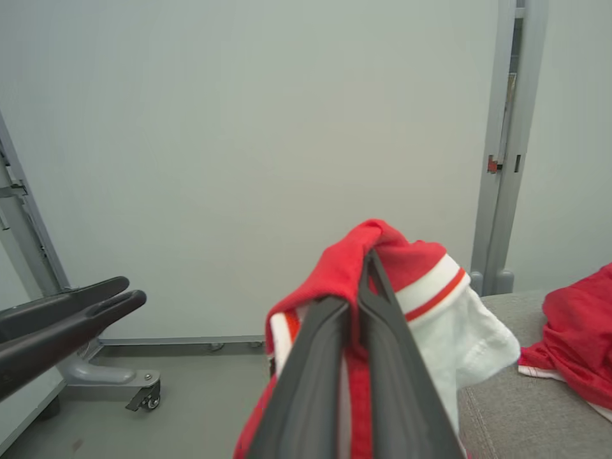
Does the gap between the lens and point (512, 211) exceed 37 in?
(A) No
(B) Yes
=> A
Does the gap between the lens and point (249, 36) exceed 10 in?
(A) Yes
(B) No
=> A
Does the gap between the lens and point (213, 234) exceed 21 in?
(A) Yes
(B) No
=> A
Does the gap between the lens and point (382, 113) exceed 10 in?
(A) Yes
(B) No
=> A
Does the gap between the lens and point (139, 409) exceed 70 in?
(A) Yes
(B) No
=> B
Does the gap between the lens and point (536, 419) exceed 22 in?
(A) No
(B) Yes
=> A
